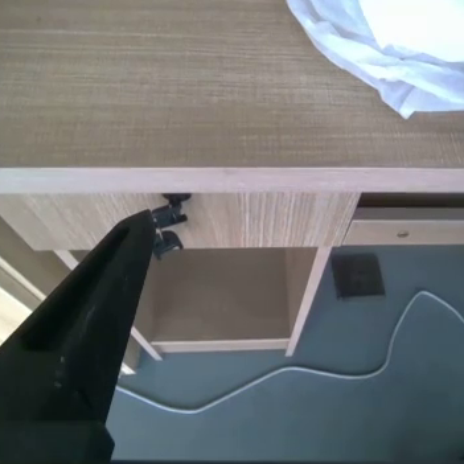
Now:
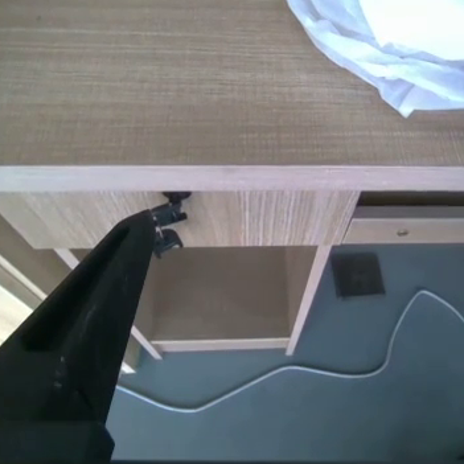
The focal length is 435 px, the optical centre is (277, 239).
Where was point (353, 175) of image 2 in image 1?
[353, 176]
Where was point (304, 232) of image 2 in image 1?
[304, 233]
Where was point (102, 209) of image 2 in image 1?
[102, 211]
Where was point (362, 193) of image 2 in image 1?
[363, 195]
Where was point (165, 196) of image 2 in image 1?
[165, 198]
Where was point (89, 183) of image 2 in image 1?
[89, 185]
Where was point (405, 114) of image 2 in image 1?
[405, 115]
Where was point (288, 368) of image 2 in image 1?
[288, 369]
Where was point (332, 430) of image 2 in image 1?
[332, 431]
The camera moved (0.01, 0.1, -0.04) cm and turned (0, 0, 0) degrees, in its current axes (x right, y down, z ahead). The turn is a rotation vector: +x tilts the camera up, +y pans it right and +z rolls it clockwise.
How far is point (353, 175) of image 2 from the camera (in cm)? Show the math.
Same point in image 1: (353, 176)
Lens distortion: small
Corrected for the turn = (353, 176) rotated by (0, 0, 0) degrees = (353, 176)
Parallax in y = 176 - 175 = 1 px, too small to triangulate
Depth ≈ 29.2 cm
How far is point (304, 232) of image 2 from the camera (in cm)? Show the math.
Same point in image 1: (304, 233)
Lens distortion: small
Corrected for the turn = (304, 233) rotated by (0, 0, 0) degrees = (304, 233)
Parallax in y = 233 - 232 = 1 px, too small to triangulate
Depth ≈ 39.8 cm
